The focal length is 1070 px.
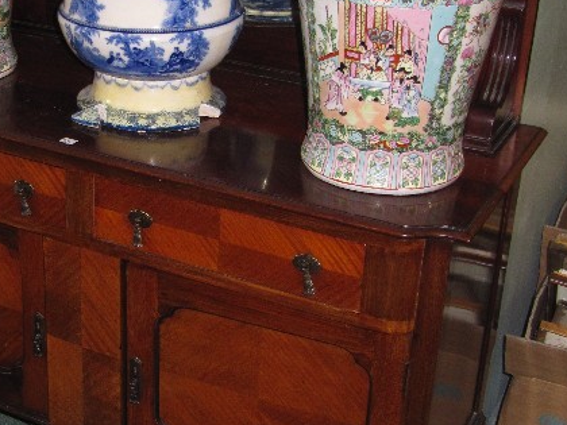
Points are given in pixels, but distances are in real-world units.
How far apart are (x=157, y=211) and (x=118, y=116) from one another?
19 centimetres

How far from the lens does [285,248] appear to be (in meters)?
1.55

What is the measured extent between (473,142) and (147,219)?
52cm

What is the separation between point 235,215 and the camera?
1.56m

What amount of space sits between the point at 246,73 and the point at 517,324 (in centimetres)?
98

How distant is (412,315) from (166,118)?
51 cm

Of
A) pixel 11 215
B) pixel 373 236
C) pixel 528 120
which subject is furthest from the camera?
pixel 528 120

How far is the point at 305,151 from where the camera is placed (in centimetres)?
160

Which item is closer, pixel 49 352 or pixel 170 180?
pixel 170 180

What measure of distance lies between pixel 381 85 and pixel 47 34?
0.90 meters

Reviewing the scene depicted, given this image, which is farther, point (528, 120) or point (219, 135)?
point (528, 120)

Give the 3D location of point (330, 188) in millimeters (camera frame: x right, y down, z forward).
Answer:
(66, -35, 1548)

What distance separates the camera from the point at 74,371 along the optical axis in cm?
185

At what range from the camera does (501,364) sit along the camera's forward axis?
252cm

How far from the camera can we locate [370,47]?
1.45 m

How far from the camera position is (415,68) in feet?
4.79

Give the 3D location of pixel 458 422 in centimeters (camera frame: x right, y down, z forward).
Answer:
(30, 37, 189)

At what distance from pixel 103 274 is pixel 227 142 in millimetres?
297

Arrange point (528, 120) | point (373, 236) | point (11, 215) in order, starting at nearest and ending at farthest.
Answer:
1. point (373, 236)
2. point (11, 215)
3. point (528, 120)

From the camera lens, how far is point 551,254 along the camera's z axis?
2.42 meters

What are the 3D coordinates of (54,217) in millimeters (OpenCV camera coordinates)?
(-373, 9, 1726)

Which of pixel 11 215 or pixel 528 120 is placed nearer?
pixel 11 215

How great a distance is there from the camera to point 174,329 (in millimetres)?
1717
